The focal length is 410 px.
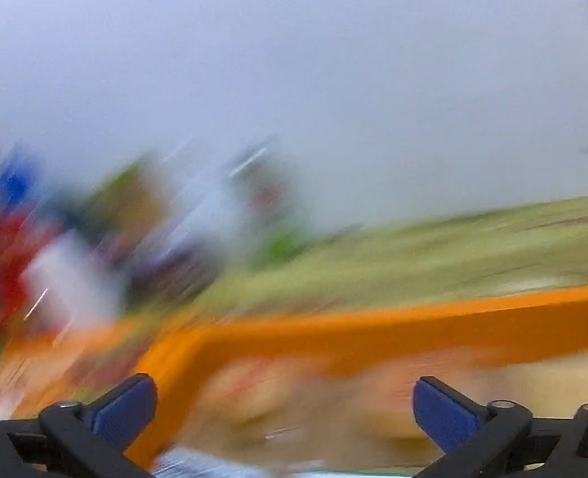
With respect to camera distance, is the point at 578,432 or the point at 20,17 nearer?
the point at 578,432

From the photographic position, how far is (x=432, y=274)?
1.454ft

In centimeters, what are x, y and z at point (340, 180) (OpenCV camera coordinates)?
(6.6, -8.4, 59.7)

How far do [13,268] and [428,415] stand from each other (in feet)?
2.46

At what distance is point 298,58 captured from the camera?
0.54 metres

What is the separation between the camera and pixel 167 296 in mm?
582

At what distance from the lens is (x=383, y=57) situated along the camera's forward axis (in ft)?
1.64

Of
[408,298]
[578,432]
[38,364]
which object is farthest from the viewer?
[38,364]

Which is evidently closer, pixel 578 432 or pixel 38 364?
pixel 578 432

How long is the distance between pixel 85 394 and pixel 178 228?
0.37m

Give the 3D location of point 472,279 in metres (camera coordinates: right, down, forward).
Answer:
(0.185, 0.039, 0.407)

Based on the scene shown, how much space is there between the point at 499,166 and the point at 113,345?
21.46 inches

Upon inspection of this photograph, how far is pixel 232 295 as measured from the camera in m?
0.57

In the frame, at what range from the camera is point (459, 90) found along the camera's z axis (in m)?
0.49

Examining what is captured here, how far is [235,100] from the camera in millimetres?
594

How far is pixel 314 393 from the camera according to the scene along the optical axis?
0.29 m

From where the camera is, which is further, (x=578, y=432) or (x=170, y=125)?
(x=170, y=125)

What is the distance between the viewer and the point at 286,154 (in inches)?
23.90

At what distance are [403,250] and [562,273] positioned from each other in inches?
8.29

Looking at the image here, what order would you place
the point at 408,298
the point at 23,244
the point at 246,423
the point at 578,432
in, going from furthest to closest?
the point at 23,244
the point at 408,298
the point at 246,423
the point at 578,432

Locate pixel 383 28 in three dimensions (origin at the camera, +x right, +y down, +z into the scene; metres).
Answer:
(0.115, -0.273, 0.484)

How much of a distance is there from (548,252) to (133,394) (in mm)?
435

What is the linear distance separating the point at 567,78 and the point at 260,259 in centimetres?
50.0
